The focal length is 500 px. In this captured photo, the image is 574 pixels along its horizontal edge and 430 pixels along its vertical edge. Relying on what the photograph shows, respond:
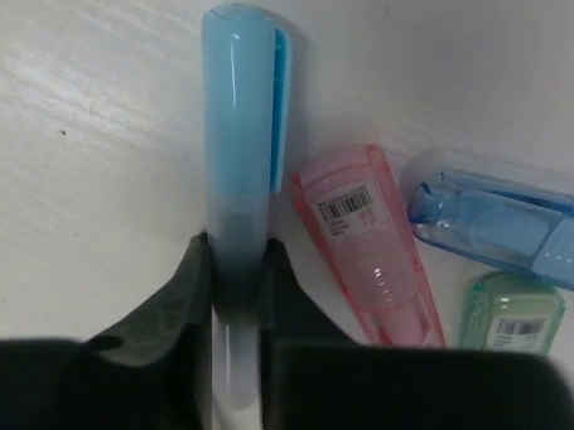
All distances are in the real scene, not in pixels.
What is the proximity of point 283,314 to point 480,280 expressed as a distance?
8.7 cm

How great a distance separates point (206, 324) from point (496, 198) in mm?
82

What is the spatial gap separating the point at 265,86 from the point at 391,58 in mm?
35

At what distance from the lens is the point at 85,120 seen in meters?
0.127

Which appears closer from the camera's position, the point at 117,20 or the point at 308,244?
the point at 117,20

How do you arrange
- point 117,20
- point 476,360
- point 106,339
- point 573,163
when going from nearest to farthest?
point 476,360, point 106,339, point 117,20, point 573,163

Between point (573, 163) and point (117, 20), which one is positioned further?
point (573, 163)

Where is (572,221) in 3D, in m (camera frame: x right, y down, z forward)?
(0.075, 0.002, 0.133)

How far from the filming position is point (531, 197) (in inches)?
5.36

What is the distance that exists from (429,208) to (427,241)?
0.011 m

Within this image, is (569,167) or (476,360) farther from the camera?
(569,167)

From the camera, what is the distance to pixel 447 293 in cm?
15.6

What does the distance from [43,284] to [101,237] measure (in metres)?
0.028

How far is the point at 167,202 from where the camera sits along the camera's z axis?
0.140m

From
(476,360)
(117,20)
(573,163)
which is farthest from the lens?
(573,163)

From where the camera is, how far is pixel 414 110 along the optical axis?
0.128m

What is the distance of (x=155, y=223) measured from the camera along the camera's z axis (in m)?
0.143

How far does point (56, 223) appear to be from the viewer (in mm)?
142

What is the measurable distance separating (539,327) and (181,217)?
0.358ft

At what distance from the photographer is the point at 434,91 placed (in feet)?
0.412

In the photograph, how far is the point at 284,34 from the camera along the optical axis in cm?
11.3

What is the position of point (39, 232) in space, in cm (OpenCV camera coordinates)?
(-7.4, 0.5, 14.4)

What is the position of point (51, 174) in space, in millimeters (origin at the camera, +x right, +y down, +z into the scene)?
(-66, -11, 134)
